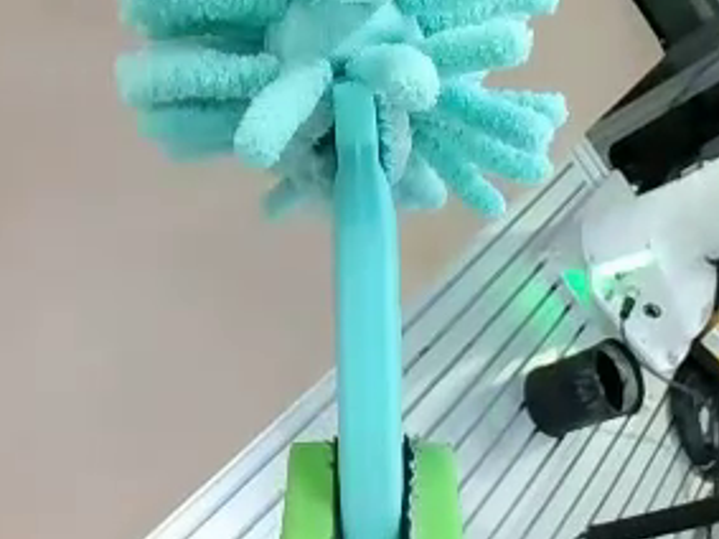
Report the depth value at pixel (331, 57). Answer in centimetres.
15
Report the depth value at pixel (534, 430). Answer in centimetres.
96
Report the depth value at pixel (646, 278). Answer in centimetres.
105
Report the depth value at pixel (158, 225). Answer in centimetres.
60
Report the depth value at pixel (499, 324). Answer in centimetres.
98
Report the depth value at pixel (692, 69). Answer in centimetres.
208
